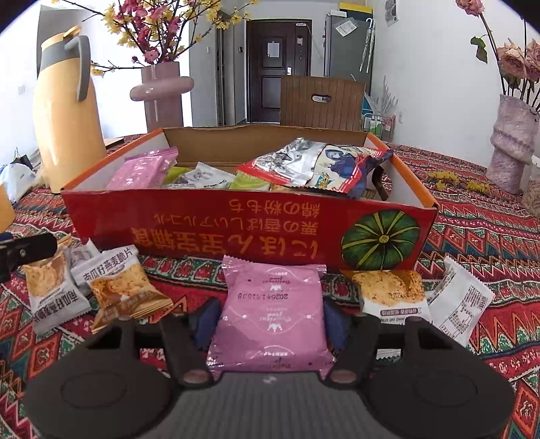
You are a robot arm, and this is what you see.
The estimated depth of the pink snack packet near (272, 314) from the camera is 12.8 centimeters.
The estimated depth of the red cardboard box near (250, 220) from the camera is 16.8 centimeters.
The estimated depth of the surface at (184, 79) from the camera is 43.4 centimeters.
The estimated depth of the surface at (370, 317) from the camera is 9.1 centimeters.
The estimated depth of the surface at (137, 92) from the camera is 41.1 centimeters.
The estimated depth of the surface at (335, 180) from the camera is 16.1 centimeters.
